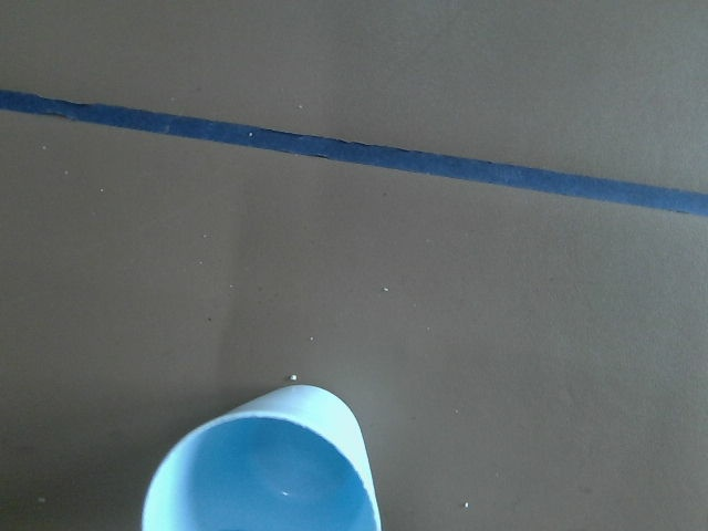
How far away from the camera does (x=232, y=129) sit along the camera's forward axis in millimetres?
245

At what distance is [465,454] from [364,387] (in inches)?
2.21

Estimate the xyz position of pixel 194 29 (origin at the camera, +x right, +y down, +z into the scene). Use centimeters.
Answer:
(-7.8, -11.3, 24.6)

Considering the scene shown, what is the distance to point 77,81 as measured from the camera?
25.0cm

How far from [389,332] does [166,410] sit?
0.115 metres

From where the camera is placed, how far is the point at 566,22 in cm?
23.6

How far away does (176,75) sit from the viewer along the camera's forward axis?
0.810 feet

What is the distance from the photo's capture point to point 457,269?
9.43 inches

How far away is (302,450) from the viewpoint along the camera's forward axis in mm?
241

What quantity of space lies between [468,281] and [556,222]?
0.049 meters

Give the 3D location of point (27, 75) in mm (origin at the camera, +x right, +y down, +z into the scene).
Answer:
(-162, -93, 252)

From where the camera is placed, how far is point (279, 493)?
0.788 ft

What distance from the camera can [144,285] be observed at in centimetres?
24.8

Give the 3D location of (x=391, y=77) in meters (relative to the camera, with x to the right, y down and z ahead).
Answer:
(0.017, -0.087, 0.241)

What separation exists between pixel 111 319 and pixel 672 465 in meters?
0.273

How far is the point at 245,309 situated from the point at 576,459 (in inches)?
6.71

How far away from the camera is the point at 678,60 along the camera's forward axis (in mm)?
233

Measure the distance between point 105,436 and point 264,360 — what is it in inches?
3.45
